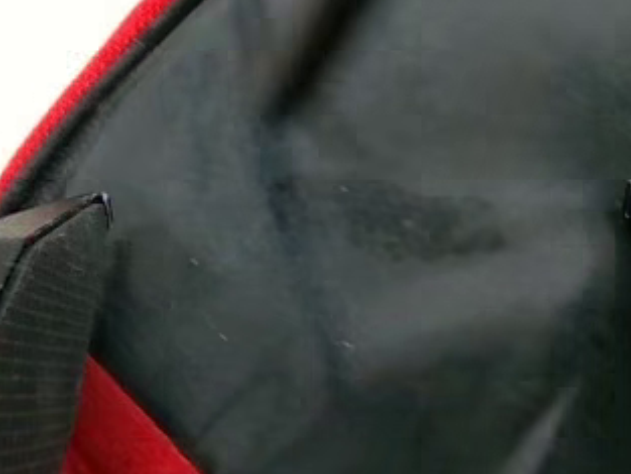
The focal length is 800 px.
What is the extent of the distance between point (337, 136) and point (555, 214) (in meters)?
0.03

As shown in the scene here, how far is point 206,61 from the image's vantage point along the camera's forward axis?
0.11 m

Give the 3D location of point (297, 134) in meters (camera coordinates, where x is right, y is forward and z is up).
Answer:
(-0.002, 0.110, 0.014)

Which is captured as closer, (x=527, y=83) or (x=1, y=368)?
(x=1, y=368)

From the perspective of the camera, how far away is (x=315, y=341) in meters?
0.10

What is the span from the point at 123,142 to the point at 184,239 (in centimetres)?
1.7

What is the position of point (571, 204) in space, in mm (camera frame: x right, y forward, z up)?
(34, 108, 4)

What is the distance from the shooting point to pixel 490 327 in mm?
101

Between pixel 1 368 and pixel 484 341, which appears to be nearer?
pixel 1 368

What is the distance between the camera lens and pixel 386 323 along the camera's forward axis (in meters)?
0.10

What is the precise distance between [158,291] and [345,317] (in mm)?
24

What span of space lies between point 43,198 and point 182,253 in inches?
0.84

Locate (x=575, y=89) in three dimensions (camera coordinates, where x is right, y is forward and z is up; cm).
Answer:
(3.7, 11.4, 2.1)

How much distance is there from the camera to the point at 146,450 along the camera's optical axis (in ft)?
0.30

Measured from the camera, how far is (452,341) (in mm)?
100

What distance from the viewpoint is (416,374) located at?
99 mm

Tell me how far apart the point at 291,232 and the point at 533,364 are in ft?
0.11

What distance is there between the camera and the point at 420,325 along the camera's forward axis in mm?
101

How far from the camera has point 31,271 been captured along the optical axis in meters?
0.07
